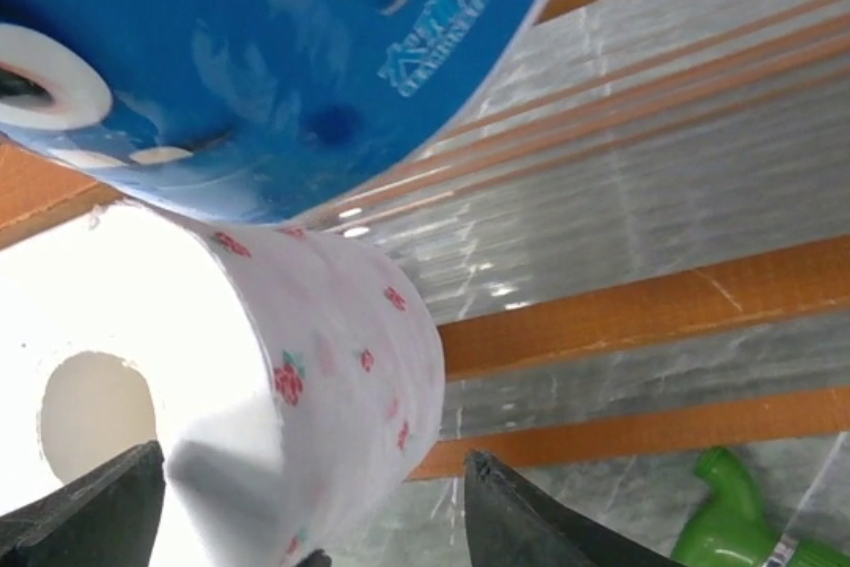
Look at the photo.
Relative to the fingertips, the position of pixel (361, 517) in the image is lower.
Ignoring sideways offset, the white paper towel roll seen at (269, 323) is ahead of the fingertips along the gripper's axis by 23 millimetres.
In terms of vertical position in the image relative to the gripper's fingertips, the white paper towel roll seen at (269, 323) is further up.
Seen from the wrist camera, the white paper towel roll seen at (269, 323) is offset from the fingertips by 9 millimetres to the left.
